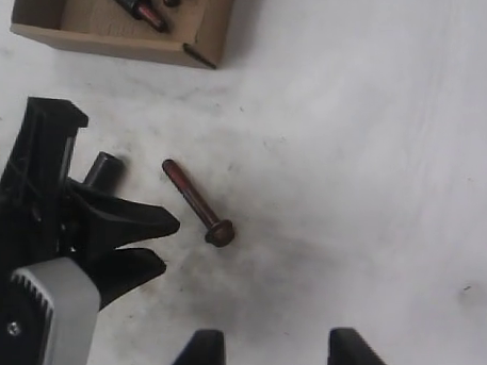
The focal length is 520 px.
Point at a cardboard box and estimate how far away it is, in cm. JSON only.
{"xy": [201, 37], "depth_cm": 32.4}
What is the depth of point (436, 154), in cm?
30.0
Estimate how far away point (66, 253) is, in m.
0.249
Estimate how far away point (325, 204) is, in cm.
32.1
